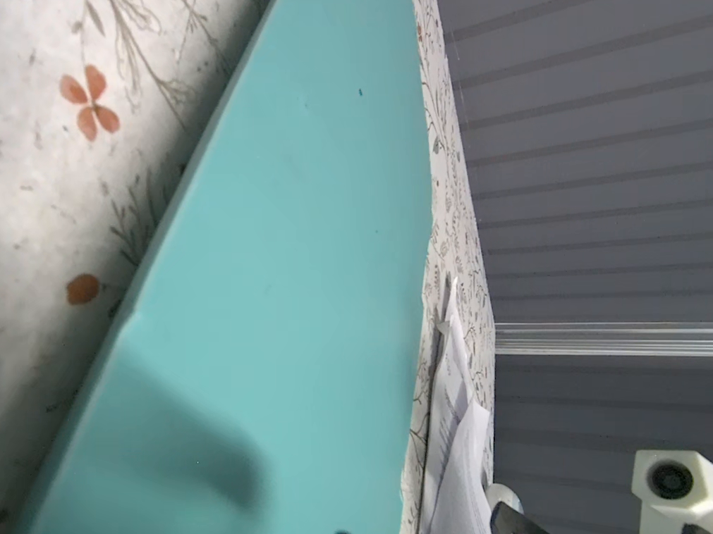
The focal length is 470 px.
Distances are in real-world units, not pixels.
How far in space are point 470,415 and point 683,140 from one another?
0.38 meters

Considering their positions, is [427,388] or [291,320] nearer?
[291,320]

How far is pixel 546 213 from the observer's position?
2.458ft

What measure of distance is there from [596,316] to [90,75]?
921mm

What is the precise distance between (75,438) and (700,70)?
67.2 cm

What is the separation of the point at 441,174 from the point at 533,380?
0.55 metres

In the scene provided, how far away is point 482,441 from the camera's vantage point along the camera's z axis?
596 mm

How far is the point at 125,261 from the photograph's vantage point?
93mm

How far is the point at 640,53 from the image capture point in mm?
583

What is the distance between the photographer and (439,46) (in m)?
0.50

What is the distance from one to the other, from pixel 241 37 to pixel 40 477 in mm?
126

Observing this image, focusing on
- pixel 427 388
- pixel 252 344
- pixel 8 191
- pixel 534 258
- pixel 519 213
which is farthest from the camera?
pixel 534 258

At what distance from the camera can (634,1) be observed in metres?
0.55

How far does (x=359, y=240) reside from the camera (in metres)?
0.20

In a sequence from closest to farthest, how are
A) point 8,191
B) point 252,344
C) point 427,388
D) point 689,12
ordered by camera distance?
point 8,191 < point 252,344 < point 427,388 < point 689,12

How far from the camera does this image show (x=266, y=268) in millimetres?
123

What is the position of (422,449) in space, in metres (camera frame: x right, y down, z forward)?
(0.042, 0.120, 0.352)

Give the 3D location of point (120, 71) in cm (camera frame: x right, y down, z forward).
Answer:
(-5.1, -4.0, 9.6)

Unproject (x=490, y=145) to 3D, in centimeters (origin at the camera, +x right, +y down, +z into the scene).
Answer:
(15.7, -14.3, 67.9)

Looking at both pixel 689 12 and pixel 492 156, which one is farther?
pixel 492 156

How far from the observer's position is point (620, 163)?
68.0cm

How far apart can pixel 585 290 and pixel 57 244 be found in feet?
2.86
